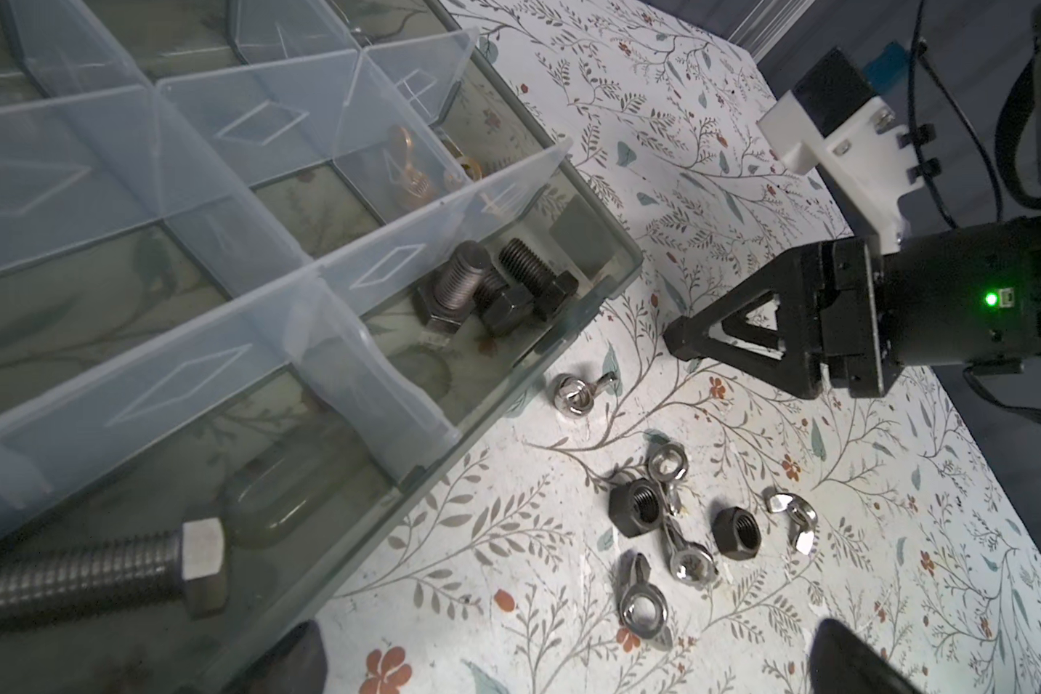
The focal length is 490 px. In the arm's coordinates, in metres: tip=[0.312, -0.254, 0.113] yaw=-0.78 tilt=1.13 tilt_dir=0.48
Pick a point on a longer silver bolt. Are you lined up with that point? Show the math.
Longer silver bolt: at (96, 575)
Spot straight below the gripper: (413, 669)
Error right in the image ~ -0.086 m
Error up in the image ~ 0.016 m
Image right, in the arm's axes = (cos(yaw), sin(yaw)) = (cos(-0.78), sin(-0.78)) = (0.711, -0.703)
Image up, in the arm's axes = (-sin(yaw), cos(yaw)) = (0.703, 0.711)
Move = error right * image right + error up * image up = -0.086 * (0.711, -0.703) + 0.016 * (0.703, 0.711) = (-0.050, 0.072) m
Goal = tip + move = (0.312, -0.254) + (-0.050, 0.072) = (0.262, -0.182) m
Length of the move = sqrt((-0.050)**2 + 0.072**2) = 0.088 m
Lined up (within 0.02 m)? 0.088 >= 0.02, so no
